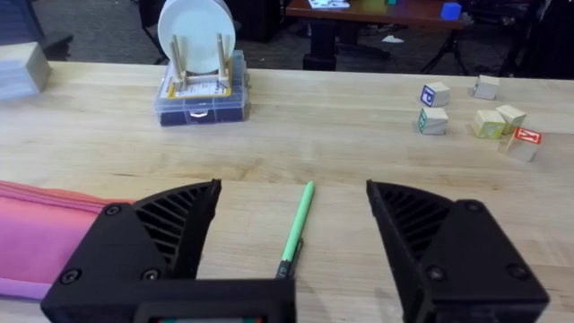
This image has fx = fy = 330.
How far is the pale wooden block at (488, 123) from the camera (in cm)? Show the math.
Actual size ≈ 4.0 cm
Edges: (488, 110), (488, 138)
Apparent size = 138 − 110 = 28 px
Depth = focal length × actual size ÷ apparent size = 330 × 4.0 ÷ 28 = 47.1 cm
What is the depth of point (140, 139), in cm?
47.2
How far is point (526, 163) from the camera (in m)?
0.434
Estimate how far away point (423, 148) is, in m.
0.460
